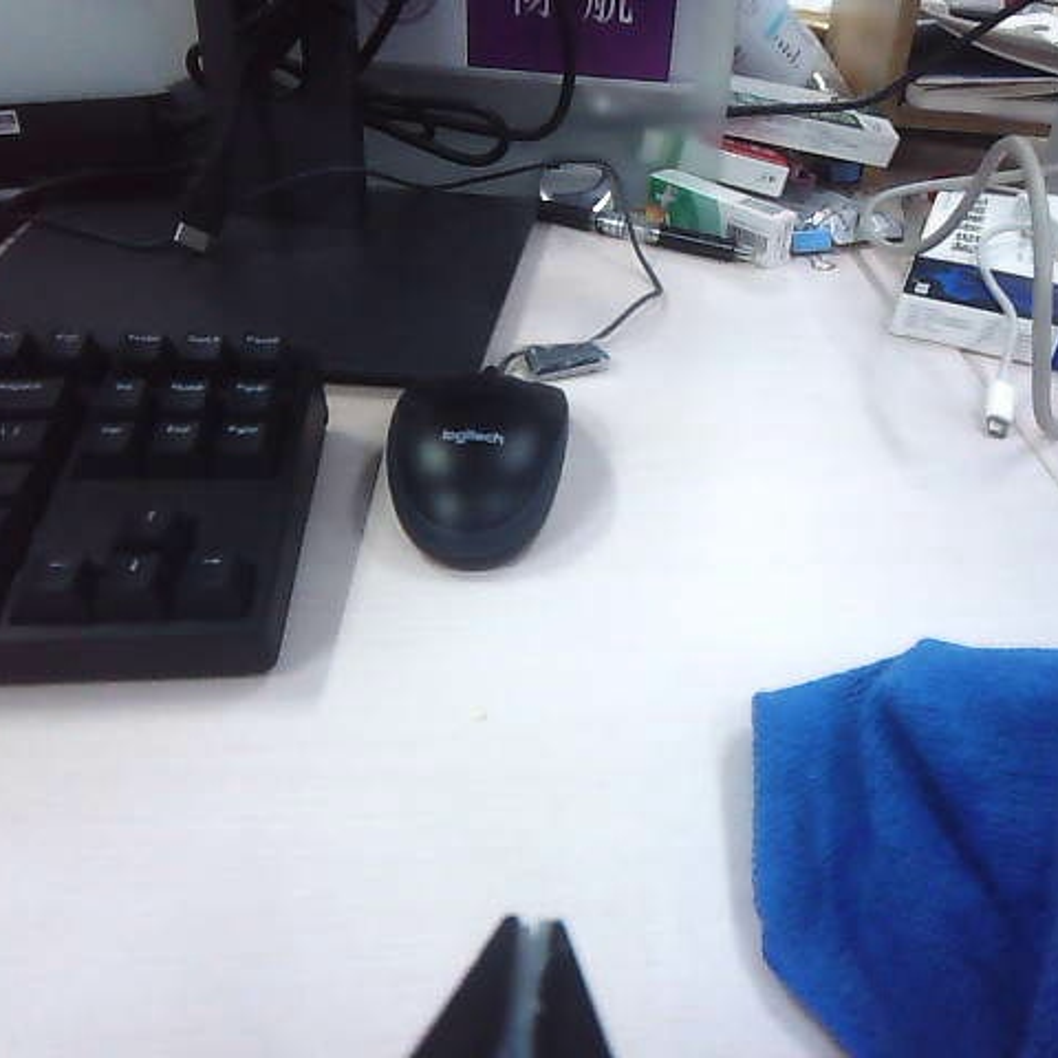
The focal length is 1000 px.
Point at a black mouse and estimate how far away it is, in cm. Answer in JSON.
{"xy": [479, 463], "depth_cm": 32.2}
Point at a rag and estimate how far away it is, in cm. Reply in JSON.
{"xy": [1032, 849], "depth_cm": 22.2}
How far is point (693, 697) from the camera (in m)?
0.289
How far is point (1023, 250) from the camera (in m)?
0.538
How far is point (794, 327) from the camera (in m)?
0.496
